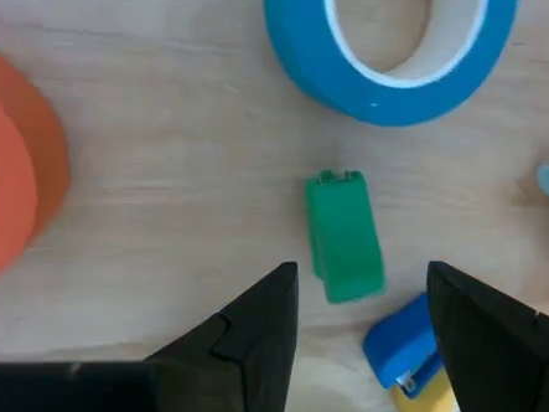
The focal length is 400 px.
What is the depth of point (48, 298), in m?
0.118
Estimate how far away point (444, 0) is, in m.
0.111
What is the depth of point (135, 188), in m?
0.114
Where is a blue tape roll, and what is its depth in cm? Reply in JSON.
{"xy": [399, 97], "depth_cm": 10.0}
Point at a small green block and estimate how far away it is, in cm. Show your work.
Location: (343, 238)
Endpoints: (310, 241), (375, 228)
Apparent size = √((375 − 310)² + (241 − 228)²) = 66 px
Physical size ≈ 2.0 cm
Depth = focal length × physical size / apparent size = 400 × 2.0 / 66 = 12.1 cm
